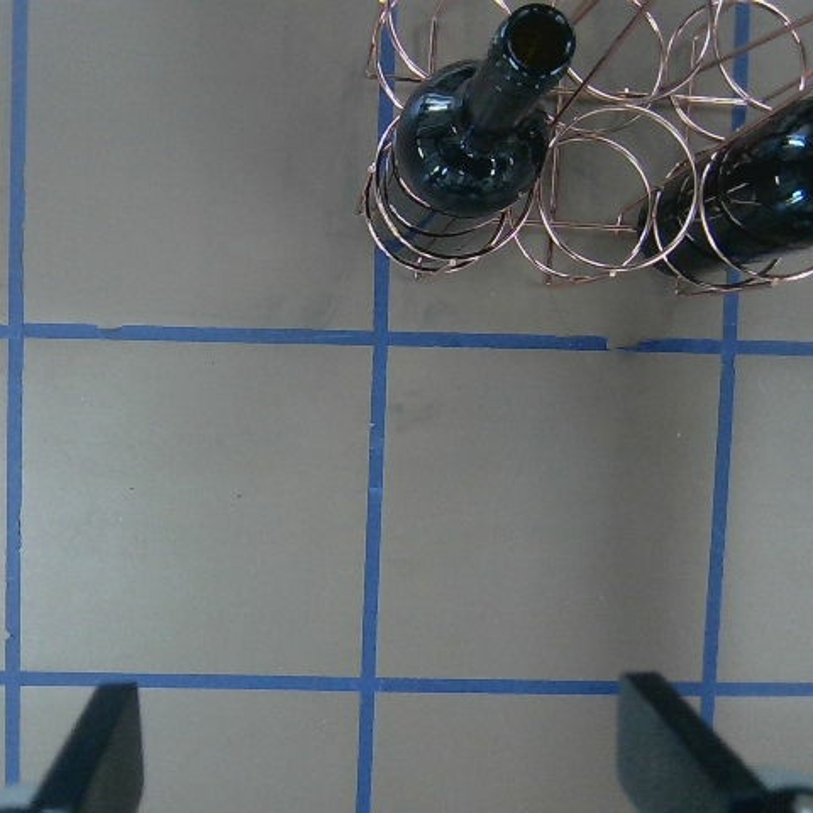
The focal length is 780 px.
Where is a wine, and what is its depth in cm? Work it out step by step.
Pixel: (468, 151)
Edges: (409, 100), (541, 166)
Apparent size = sqrt((541 - 409)**2 + (166 - 100)**2) = 148 px
True size ~ 6.8 cm
Distance = focal length * true size / apparent size = 780 * 6.8 / 148 = 35.8 cm
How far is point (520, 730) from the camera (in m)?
0.550
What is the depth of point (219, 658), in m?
0.543
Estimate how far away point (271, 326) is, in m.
0.529
